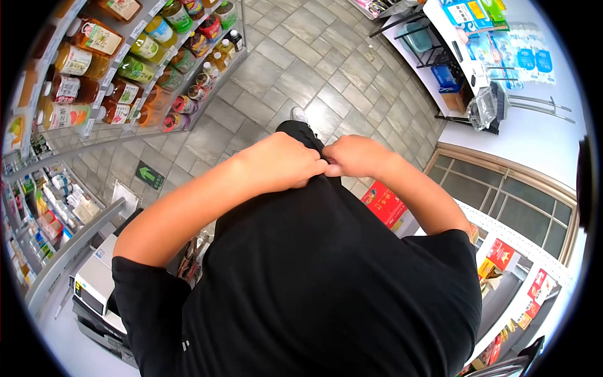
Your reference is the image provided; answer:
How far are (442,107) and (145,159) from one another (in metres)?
2.862

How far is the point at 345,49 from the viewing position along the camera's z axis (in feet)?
4.278

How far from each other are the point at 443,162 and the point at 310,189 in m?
2.092

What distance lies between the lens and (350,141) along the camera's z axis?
34.1 cm

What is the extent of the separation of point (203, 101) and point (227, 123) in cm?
25.1

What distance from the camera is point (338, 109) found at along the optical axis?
1.446 meters

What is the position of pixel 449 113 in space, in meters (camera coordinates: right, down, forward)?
(1.672, -0.791, 1.543)

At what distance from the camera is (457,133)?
1561 mm

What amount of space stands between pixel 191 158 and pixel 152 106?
71.1 centimetres

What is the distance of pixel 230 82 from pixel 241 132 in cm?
39.5

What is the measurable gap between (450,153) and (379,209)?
116.2 centimetres

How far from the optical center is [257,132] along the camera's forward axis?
135.4 cm

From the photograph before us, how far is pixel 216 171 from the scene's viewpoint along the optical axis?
0.728 feet

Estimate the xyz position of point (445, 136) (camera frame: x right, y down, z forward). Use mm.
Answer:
(1688, -549, 1706)

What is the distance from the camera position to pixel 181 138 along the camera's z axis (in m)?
1.194

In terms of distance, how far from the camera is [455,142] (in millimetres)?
1609

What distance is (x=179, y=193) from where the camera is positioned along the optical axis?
0.203 meters

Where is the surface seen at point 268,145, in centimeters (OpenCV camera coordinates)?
(-4.1, -5.3, 25.9)
